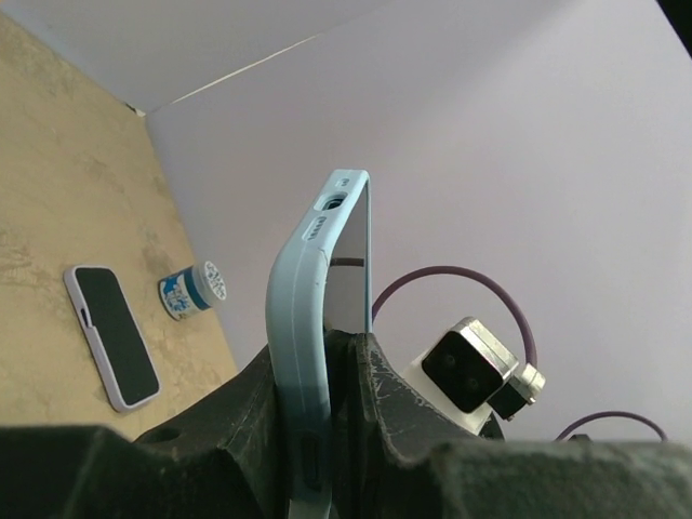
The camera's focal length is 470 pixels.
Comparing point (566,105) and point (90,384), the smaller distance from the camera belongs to point (90,384).
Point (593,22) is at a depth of 0.804 m.
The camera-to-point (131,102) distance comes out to 0.821 m.
